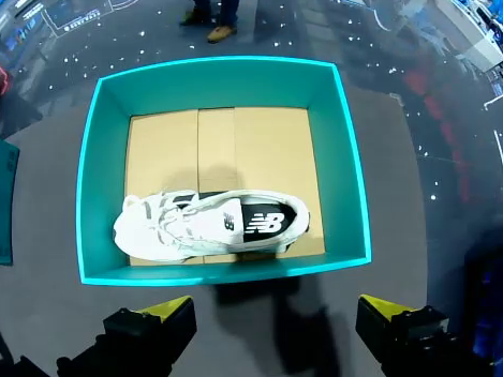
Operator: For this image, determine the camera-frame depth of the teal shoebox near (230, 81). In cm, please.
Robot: Approximately 31.0 centimeters.
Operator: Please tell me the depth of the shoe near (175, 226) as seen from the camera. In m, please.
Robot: Approximately 0.271 meters.
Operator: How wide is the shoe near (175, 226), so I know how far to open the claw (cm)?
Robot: I'd estimate 7.9 centimeters.
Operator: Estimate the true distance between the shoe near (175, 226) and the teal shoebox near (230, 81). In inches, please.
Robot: Straight line: 9.4 inches.
